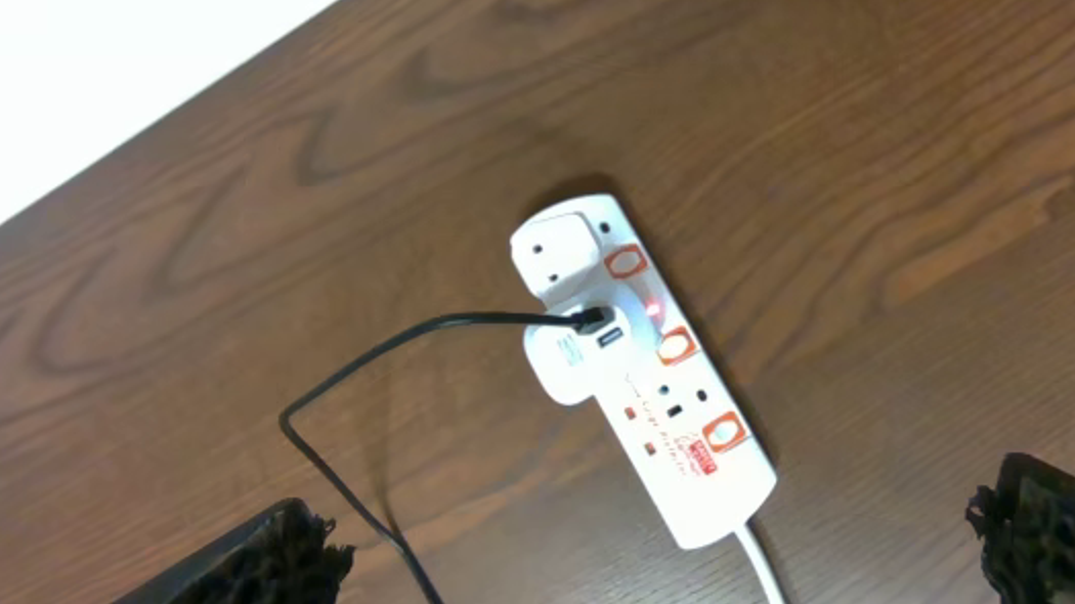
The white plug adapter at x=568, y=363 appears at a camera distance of 35.0cm.
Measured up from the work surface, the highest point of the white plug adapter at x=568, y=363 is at 6.1cm.
